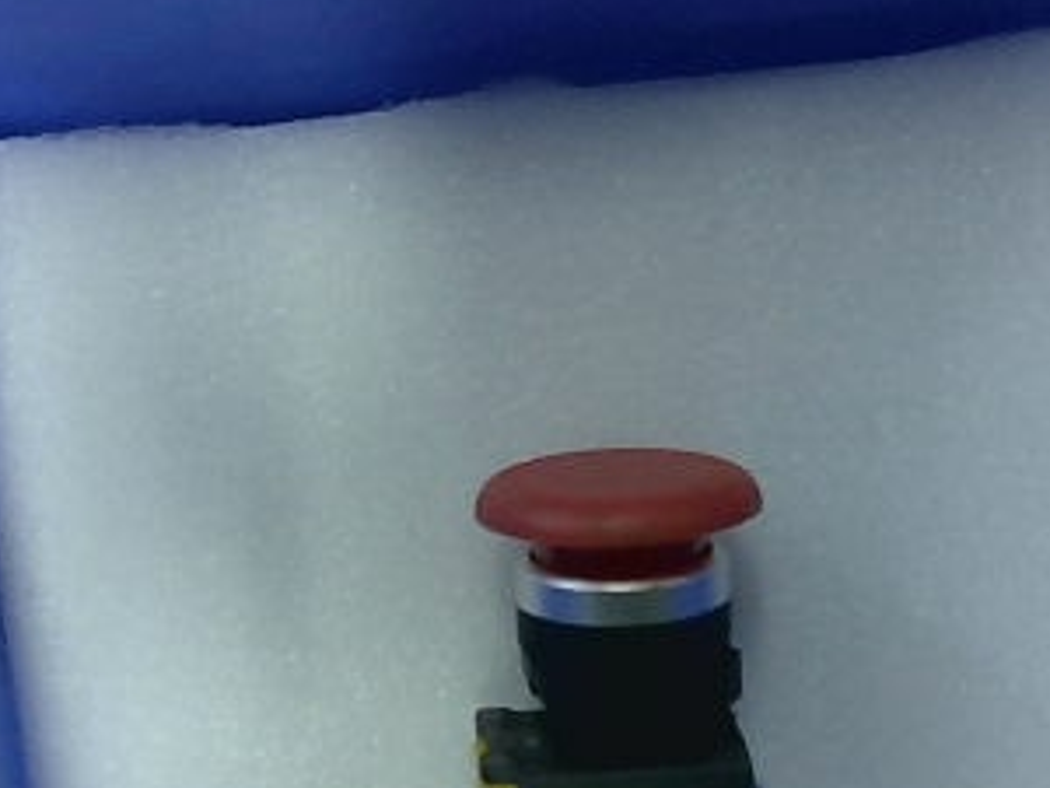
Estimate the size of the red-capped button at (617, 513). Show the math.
Physical size: about 3.6 cm
Endpoints: (477, 513), (754, 513)
Size in the image = 754 - 477 = 277 px
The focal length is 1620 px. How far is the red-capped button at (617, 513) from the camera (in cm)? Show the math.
Depth = focal length * physical size / size in the image = 1620 * 3.6 / 277 = 21.1 cm
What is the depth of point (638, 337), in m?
0.236
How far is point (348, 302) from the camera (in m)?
0.234
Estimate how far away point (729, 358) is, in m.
0.236
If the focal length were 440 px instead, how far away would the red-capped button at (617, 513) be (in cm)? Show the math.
Depth = focal length * physical size / size in the image = 440 * 3.6 / 277 = 5.7 cm
